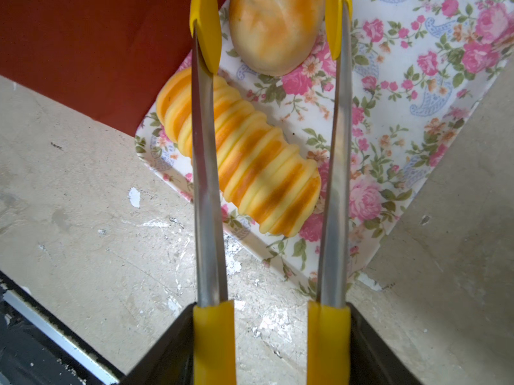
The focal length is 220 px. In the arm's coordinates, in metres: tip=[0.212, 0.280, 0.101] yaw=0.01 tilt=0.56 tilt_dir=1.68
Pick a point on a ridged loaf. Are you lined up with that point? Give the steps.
Ridged loaf: pixel (254, 159)
Going straight down, the gripper lands at: (275, 270)
Error right in the picture ≈ -0.013 m
Error up in the picture ≈ 0.075 m
Picture right, in the arm's axes = (cos(yaw), sin(yaw)) = (cos(0.01), sin(0.01)) = (1.000, 0.010)
Picture up, in the arm's axes = (-sin(yaw), cos(yaw)) = (-0.010, 1.000)
Move = error right × picture right + error up × picture up = -0.013 × (1.000, 0.010) + 0.075 × (-0.010, 1.000) = (-0.014, 0.075) m
Target = tip + move = (0.212, 0.280) + (-0.014, 0.075) = (0.198, 0.355) m
Distance to move = √((-0.014)² + 0.075²) = 0.076 m
Lined up (within 0.02 m)? 0.076 ≥ 0.02, so no
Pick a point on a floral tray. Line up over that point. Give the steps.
Floral tray: pixel (412, 99)
Going straight down, the gripper lands at: (275, 270)
Error right in the picture ≈ 0.114 m
Error up in the picture ≈ 0.132 m
Picture right, in the arm's axes = (cos(yaw), sin(yaw)) = (cos(0.01), sin(0.01)) = (1.000, 0.010)
Picture up, in the arm's axes = (-sin(yaw), cos(yaw)) = (-0.010, 1.000)
Move = error right × picture right + error up × picture up = 0.114 × (1.000, 0.010) + 0.132 × (-0.010, 1.000) = (0.113, 0.133) m
Target = tip + move = (0.212, 0.280) + (0.113, 0.133) = (0.325, 0.413) m
Distance to move = √(0.113² + 0.133²) = 0.175 m
Already lined up (within 0.02 m)? 0.175 ≥ 0.02, so no
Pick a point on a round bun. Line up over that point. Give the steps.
Round bun: pixel (274, 33)
Going straight down, the gripper lands at: (275, 270)
Error right in the picture ≈ 0.000 m
Error up in the picture ≈ 0.157 m
Picture right, in the arm's axes = (cos(yaw), sin(yaw)) = (cos(0.01), sin(0.01)) = (1.000, 0.010)
Picture up, in the arm's axes = (-sin(yaw), cos(yaw)) = (-0.010, 1.000)
Move = error right × picture right + error up × picture up = 0.000 × (1.000, 0.010) + 0.157 × (-0.010, 1.000) = (-0.002, 0.157) m
Target = tip + move = (0.212, 0.280) + (-0.002, 0.157) = (0.210, 0.437) m
Distance to move = √((-0.002)² + 0.157²) = 0.157 m
Already lined up (within 0.02 m)? 0.157 ≥ 0.02, so no
